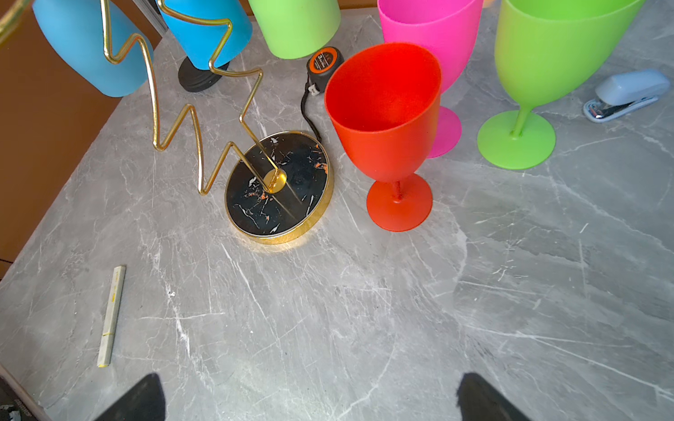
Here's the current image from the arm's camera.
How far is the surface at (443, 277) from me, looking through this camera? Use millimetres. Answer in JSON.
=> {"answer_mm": 319}
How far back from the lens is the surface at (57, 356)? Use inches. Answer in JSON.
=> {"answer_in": 15.9}
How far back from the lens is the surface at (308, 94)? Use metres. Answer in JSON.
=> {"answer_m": 0.485}
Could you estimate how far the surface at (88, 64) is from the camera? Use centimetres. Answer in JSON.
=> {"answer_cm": 27.6}
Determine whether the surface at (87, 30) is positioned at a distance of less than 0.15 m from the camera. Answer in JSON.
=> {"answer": false}
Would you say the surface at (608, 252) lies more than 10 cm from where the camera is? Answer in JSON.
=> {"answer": true}
